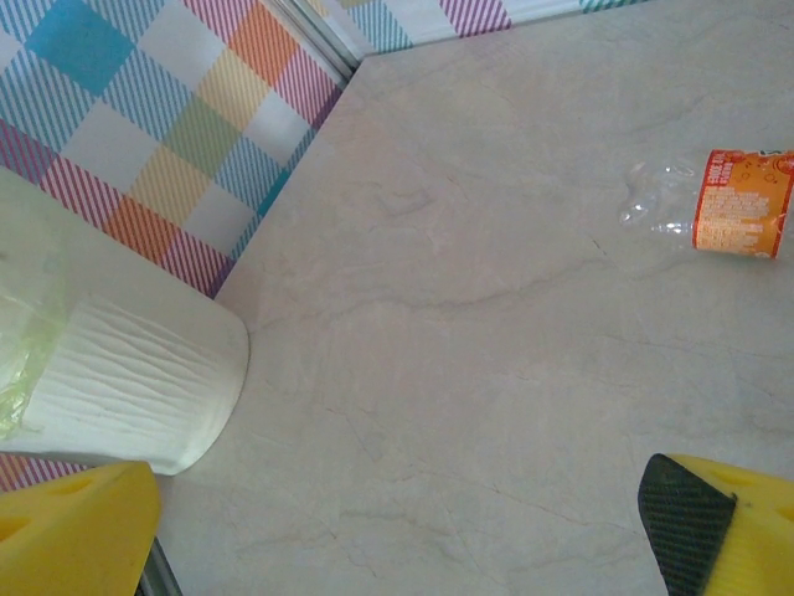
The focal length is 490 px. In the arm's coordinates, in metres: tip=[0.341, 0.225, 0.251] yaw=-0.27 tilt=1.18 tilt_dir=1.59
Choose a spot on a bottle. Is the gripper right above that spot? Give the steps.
Bottle: at (723, 204)
Where the gripper would land: (663, 587)
Offset right in the image ≈ 0.096 m
Offset up in the image ≈ 0.175 m
Image right, in the arm's axes = (cos(yaw), sin(yaw)) = (cos(-0.27), sin(-0.27)) = (0.964, -0.267)
Image up, in the arm's axes = (-sin(yaw), cos(yaw)) = (0.267, 0.964)
Move = offset right × image right + offset up × image up = 0.096 × (0.964, -0.267) + 0.175 × (0.267, 0.964) = (0.139, 0.143) m
New position = tip + move = (0.341, 0.225) + (0.139, 0.143) = (0.480, 0.368) m
Length of the move = √(0.139² + 0.143²) = 0.199 m
Lined up (within 0.02 m)? 0.199 ≥ 0.02, so no
